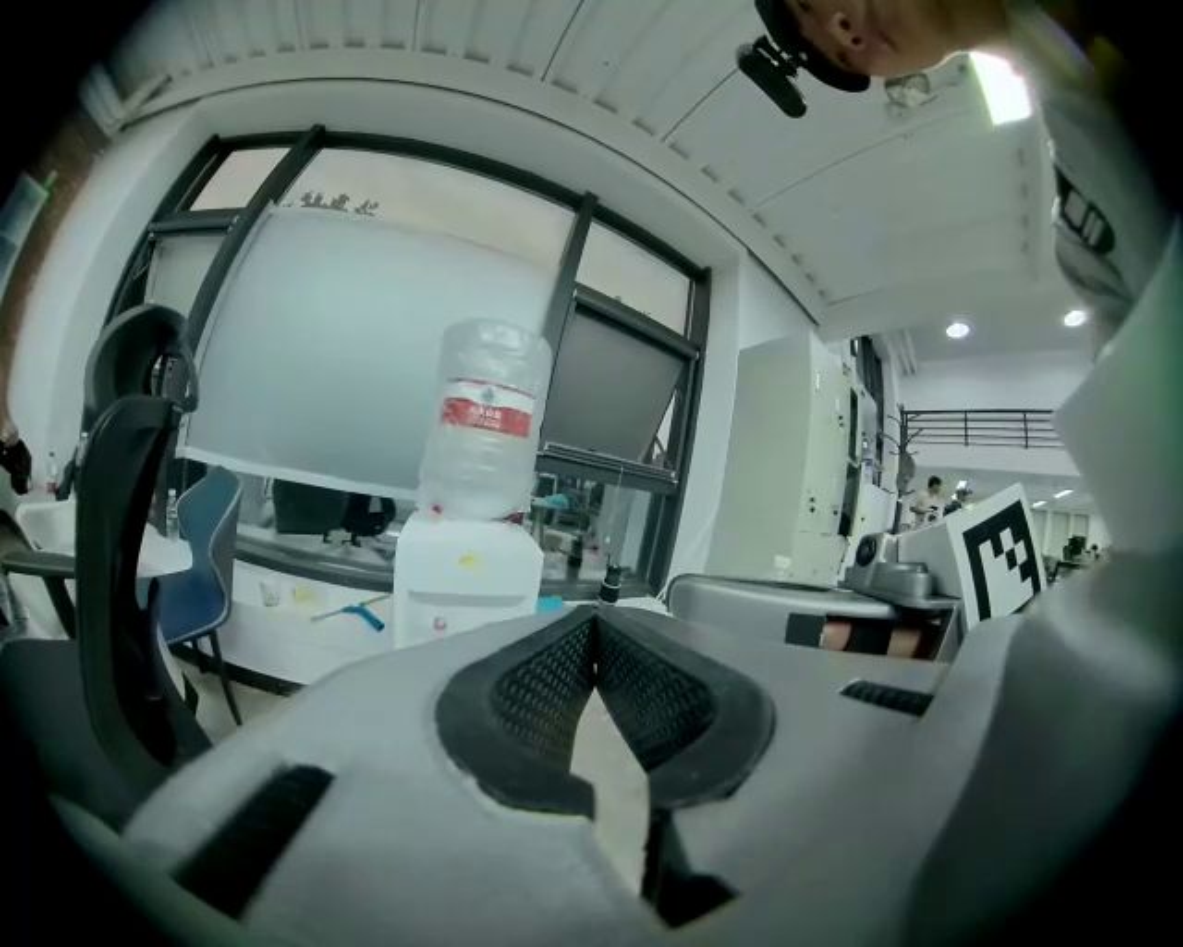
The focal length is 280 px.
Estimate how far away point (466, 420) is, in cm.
53.6
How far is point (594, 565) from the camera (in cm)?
173.4
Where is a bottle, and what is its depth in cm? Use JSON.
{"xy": [494, 367], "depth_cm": 54.5}
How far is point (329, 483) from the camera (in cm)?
90.3
